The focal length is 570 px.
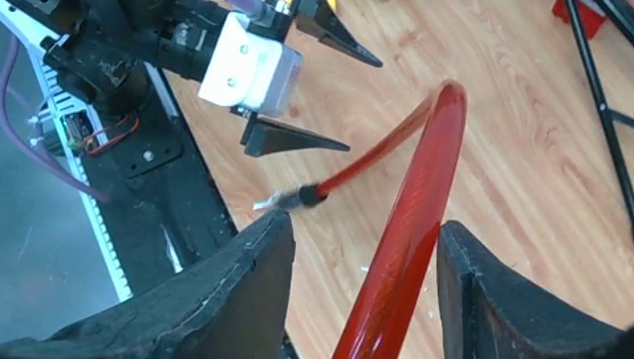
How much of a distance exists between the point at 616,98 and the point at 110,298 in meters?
0.61

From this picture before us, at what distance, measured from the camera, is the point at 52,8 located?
39.7 centimetres

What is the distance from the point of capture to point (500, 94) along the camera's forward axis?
2.163 ft

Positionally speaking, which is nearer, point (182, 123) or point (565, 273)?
point (565, 273)

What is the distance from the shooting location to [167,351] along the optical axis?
36 mm

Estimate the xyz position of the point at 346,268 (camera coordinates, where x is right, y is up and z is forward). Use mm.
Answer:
(6, -16, 103)

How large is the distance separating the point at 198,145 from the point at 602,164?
18.31 inches

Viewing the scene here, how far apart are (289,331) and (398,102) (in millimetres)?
610

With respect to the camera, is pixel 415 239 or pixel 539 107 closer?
pixel 415 239

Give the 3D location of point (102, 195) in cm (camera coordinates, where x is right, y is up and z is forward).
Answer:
(-23.1, -1.7, 65.5)

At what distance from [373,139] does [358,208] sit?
0.09m

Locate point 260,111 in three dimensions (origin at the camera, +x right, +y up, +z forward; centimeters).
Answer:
(-3.1, 4.0, 33.6)

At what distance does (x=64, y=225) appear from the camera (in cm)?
64.8

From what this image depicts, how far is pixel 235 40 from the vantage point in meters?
0.33

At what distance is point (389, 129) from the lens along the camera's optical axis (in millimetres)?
656

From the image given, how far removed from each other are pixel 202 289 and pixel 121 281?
563mm

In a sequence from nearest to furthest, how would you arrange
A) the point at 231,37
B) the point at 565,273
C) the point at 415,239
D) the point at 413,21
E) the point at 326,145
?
1. the point at 415,239
2. the point at 231,37
3. the point at 326,145
4. the point at 565,273
5. the point at 413,21

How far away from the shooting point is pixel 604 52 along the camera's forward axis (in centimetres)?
66.6

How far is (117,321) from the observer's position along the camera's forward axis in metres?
0.08

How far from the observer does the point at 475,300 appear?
9.7 cm

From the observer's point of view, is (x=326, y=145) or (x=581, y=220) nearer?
(x=326, y=145)

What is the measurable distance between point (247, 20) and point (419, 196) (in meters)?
0.21

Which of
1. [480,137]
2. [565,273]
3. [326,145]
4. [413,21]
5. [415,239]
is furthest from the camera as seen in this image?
[413,21]
